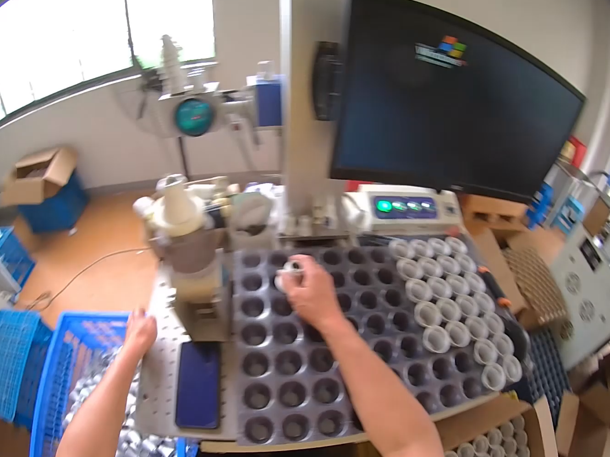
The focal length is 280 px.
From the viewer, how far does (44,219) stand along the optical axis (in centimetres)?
158.3

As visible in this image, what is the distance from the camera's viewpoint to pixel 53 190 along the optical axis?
1.494 metres

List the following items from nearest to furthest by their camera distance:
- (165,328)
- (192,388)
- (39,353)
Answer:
(192,388)
(165,328)
(39,353)

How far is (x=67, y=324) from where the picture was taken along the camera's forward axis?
80.7 cm

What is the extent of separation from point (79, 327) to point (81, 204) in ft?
4.279

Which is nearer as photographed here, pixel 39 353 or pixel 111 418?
pixel 111 418

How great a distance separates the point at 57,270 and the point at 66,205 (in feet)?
1.758

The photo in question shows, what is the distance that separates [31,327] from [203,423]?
119.1 cm

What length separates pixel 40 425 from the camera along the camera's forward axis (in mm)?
447

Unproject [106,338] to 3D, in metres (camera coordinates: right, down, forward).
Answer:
(-0.872, 0.475, 0.953)

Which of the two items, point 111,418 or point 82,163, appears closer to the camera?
point 111,418

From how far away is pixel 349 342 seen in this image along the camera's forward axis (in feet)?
1.255

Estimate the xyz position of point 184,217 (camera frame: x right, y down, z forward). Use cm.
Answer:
(-14.5, -1.5, 32.1)

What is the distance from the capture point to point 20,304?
1.011 meters

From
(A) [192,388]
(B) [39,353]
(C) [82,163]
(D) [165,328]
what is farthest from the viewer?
(C) [82,163]

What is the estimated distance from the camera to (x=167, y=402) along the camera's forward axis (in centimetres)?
36.6

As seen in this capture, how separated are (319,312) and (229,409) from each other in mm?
211

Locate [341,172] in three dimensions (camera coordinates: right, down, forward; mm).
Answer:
(65, -97, 481)

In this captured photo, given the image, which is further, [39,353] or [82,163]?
[82,163]

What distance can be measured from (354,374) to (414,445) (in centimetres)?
14.0

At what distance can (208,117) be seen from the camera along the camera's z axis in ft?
1.694

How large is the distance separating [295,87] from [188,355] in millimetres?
503

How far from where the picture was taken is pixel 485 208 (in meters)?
2.131
